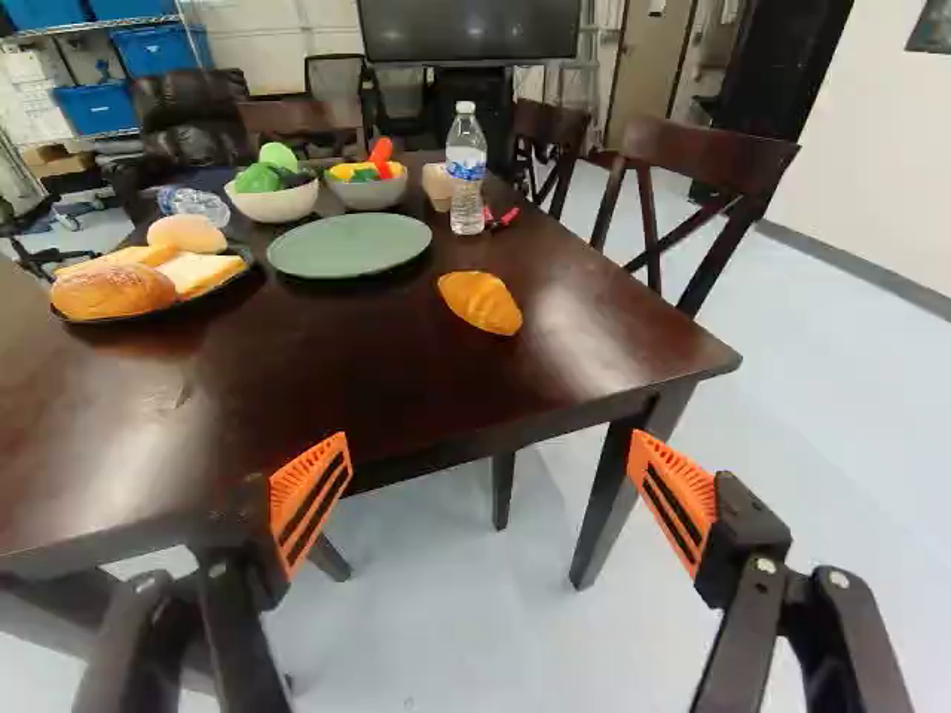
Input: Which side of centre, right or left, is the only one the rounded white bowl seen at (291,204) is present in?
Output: left
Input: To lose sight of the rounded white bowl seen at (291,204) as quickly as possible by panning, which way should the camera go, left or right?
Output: right
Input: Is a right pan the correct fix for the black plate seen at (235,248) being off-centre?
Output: no
